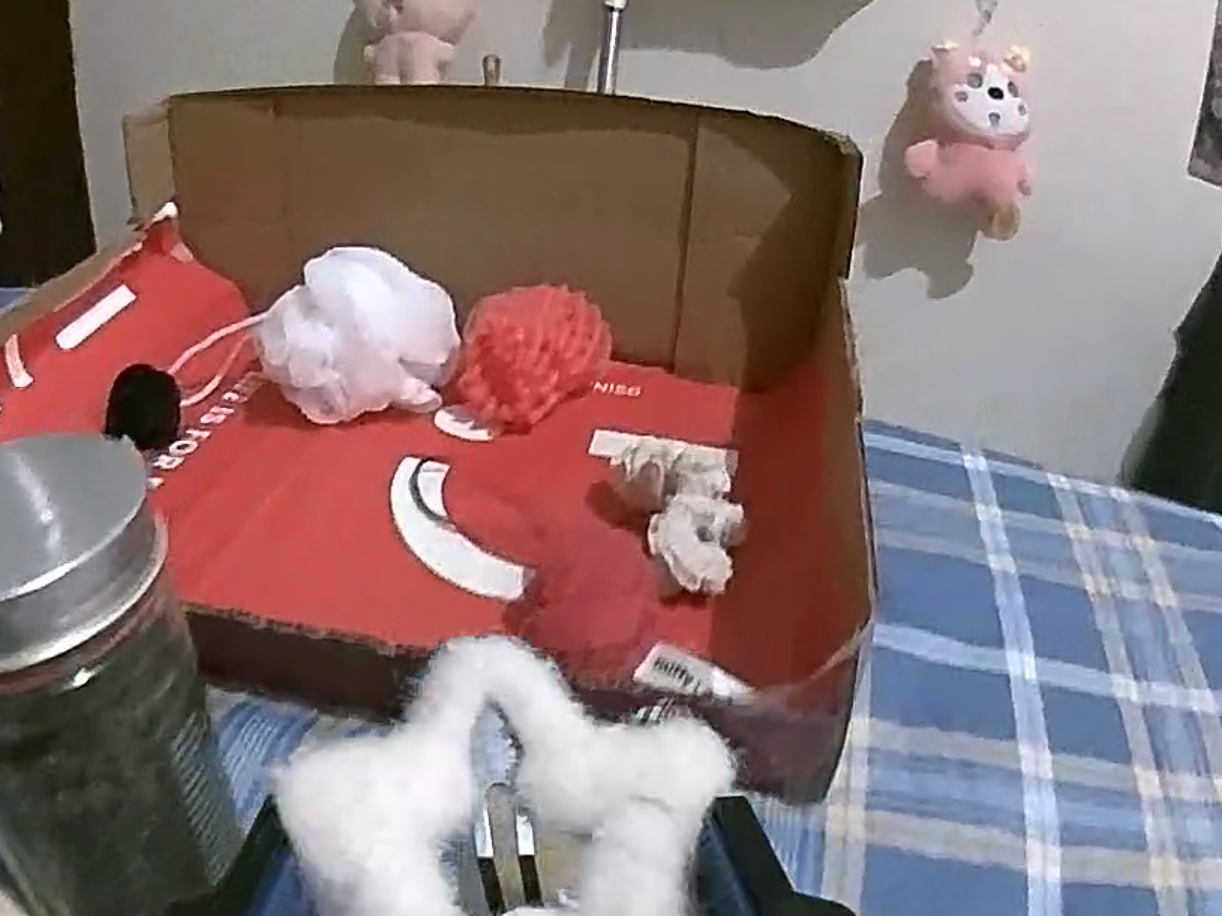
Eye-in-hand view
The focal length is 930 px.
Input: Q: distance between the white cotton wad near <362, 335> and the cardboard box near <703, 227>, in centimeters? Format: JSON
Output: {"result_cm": 16.7}
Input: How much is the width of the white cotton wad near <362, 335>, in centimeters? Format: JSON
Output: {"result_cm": 8.8}
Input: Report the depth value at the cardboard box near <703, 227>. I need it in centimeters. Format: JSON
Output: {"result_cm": 40.3}
